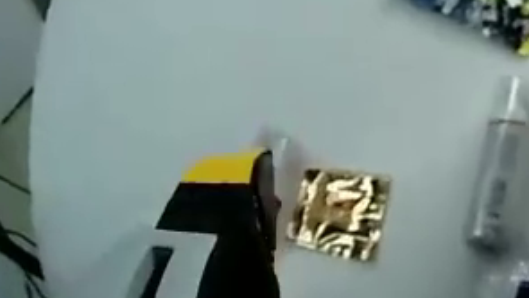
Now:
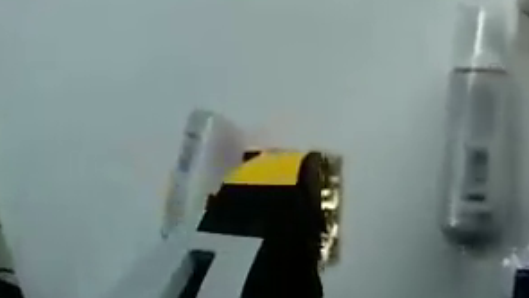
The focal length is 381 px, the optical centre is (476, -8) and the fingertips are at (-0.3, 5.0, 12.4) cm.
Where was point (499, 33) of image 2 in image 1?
[527, 95]
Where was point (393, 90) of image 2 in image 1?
[438, 134]
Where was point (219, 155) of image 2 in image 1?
[288, 169]
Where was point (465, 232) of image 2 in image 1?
[485, 241]
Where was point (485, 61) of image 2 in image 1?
[516, 116]
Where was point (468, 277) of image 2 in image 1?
[482, 282]
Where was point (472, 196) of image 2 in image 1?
[492, 214]
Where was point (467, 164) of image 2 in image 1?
[491, 191]
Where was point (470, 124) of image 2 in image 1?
[497, 162]
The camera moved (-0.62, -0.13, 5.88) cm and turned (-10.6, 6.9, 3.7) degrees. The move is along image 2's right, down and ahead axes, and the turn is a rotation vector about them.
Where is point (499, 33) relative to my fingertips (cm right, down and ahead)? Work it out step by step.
In image 1: (527, 95)
Lens distortion: too large to triangulate
Depth by eye ≈ 22.5 cm
Right of the camera = (x - centre x) × depth / focal length = (499 - 476) × 22.5 / 381 = 1.4 cm
Down from the camera = (y - centre y) × depth / focal length = (33 - (-8)) × 22.5 / 381 = 2.4 cm
Offset = (right, down, depth) - fingertips = (1.4, 2.4, 22.5) - (-0.3, 5.0, 12.4) = (1.7, -2.6, 10.1) cm
Between the fingers? no
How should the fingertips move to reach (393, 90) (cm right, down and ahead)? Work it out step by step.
In image 1: (438, 134)
Lens distortion: too large to triangulate
Depth by eye ≈ 21.1 cm
Right of the camera ≈ -4.8 cm
Down from the camera ≈ 5.7 cm
Offset = (right, down, depth) - fingertips = (-4.8, 5.7, 21.1) - (-0.3, 5.0, 12.4) = (-4.5, 0.7, 8.7) cm
Between the fingers? no
